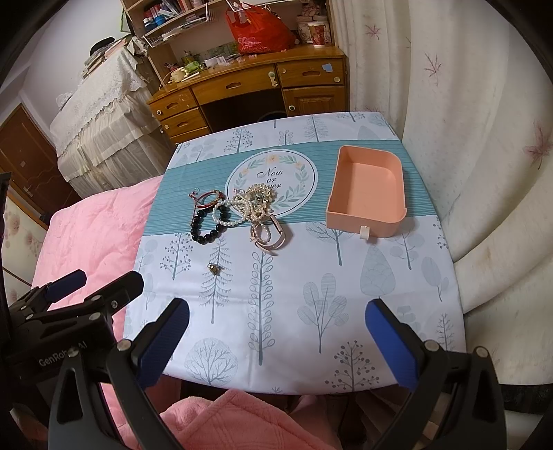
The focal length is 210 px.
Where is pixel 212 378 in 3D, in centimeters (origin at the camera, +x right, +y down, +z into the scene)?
(-10.7, 22.9, 27.9)

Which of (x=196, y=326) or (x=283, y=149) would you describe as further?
(x=283, y=149)

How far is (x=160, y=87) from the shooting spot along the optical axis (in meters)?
1.046

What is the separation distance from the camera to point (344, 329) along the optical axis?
11.09 inches

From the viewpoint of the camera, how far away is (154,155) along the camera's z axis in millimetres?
1247

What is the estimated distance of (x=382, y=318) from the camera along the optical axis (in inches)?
3.60

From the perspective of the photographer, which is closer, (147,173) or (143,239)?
(143,239)

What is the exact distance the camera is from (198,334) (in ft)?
1.052

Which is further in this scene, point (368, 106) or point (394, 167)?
point (368, 106)

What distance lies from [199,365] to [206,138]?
2.040 feet

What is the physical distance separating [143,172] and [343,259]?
1.663 m

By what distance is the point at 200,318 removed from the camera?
33.5cm

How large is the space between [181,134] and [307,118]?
1060 millimetres

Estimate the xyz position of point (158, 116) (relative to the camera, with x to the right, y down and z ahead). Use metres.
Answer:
(-0.778, -0.797, 1.052)

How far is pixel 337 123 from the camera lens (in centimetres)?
50.5

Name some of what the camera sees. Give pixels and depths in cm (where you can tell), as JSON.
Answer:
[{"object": "pink garment", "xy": [224, 422]}, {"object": "tray", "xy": [368, 194], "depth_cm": 37.8}, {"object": "brooch", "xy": [214, 267], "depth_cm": 36.8}]

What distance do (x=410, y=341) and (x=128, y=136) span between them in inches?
64.76

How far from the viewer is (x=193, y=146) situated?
59.1 cm
